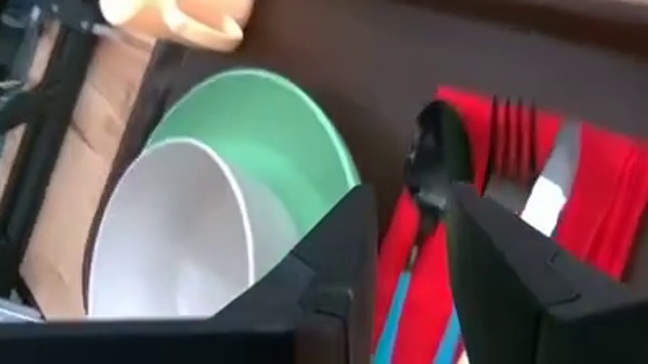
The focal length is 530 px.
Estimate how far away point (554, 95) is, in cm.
25.3
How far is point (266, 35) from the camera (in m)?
0.41
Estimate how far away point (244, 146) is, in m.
0.39
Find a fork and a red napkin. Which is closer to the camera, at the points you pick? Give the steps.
Fork: at (513, 118), depth ~ 26.1 cm
Red napkin: at (621, 162), depth ~ 22.4 cm
Comparison: 22.4 < 26.1
Closer to the camera: red napkin
